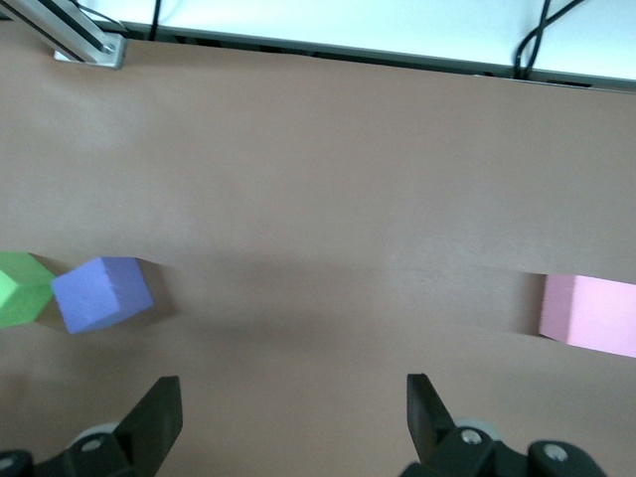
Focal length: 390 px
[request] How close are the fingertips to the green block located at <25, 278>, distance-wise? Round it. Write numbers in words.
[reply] Fifteen inches.
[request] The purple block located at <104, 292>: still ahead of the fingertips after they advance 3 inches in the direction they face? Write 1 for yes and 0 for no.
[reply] 1
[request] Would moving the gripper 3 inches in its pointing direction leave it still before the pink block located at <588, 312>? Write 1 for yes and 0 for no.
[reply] 1
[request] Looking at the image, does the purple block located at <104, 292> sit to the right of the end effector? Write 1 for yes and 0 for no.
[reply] 0
